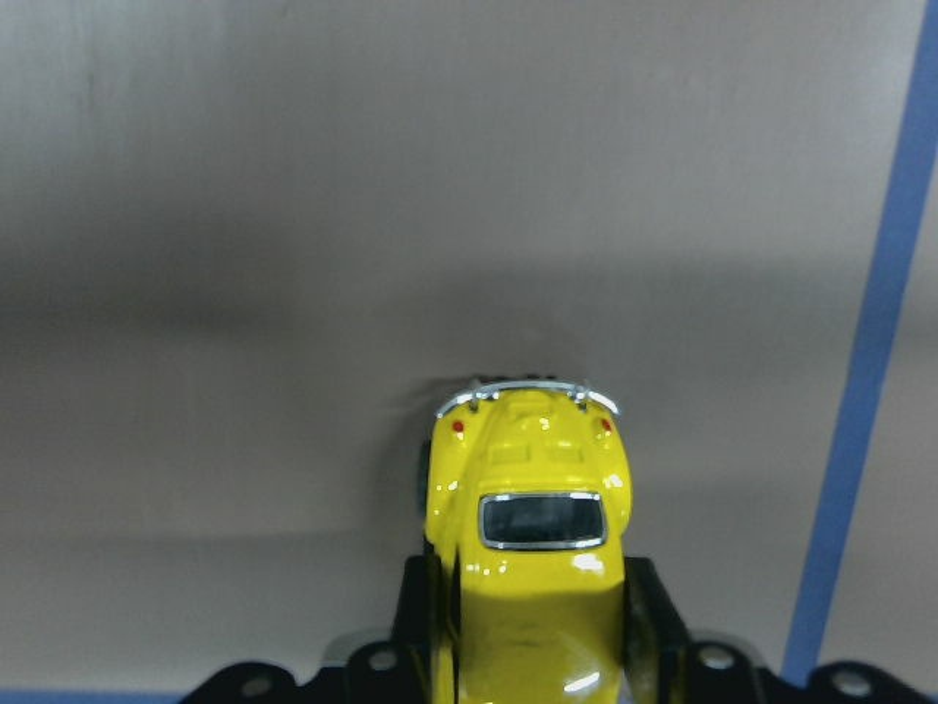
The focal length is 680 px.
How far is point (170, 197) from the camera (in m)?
0.146
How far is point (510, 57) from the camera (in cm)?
14.2
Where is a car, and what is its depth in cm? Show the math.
Position in the image: (529, 480)
Edges: (425, 541), (620, 541)
Span in the image = 620 - 425 = 195 px
Actual span ~ 4.2 cm
Distance = focal length * actual span / span in the image = 680 * 4.2 / 195 = 14.6 cm
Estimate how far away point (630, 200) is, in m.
0.151
